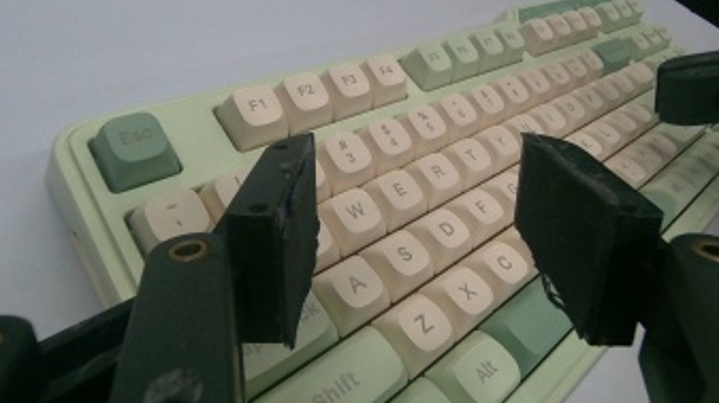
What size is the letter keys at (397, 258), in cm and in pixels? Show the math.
Actual span ≈ 1.7 cm
Edge pixels: (384, 239), (416, 287)
Span in pixels = √((416 - 384)² + (287 - 239)²) = 58 px
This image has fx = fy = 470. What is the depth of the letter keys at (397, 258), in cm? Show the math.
Depth = focal length × actual span / span in pixels = 470 × 1.7 / 58 = 13.8 cm
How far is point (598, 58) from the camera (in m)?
0.253
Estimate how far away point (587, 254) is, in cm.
7.7
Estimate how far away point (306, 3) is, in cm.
26.8
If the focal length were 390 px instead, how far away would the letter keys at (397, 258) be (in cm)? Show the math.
Depth = focal length × actual span / span in pixels = 390 × 1.7 / 58 = 11.4 cm
